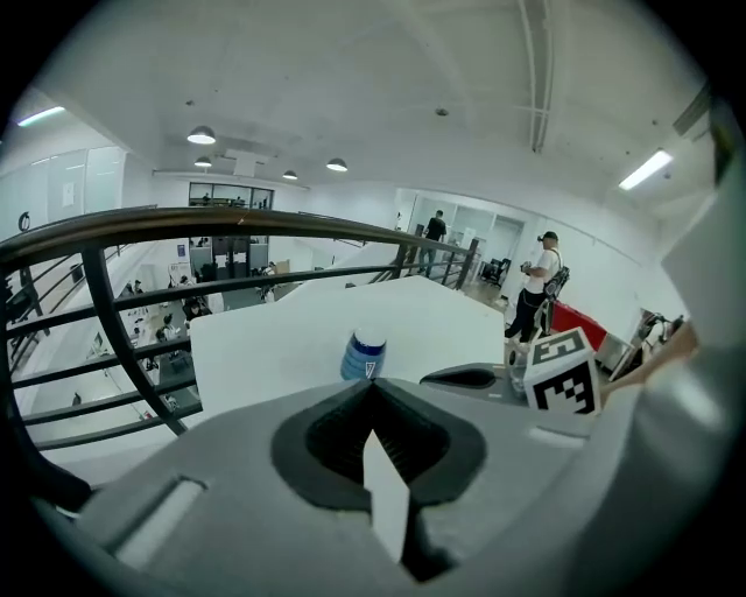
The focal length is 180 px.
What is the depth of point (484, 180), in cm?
304.4
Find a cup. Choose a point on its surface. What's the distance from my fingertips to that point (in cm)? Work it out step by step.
Where the fingertips would meet: pixel (384, 377), depth ≈ 11.0 cm
Cup: pixel (364, 355), depth ≈ 28.0 cm
Ahead = object depth - fingertip depth = 28.0 - 11.0 = 17.0 cm
Right of the fingertips ≈ -2.2 cm
Down from the fingertips ≈ 4.3 cm
Straight-line distance = √(ahead² + right² + down²) = √(17.0² + (-2.2)² + 4.3²) = 17.7 cm
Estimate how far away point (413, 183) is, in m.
3.851
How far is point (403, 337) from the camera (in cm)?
49.4
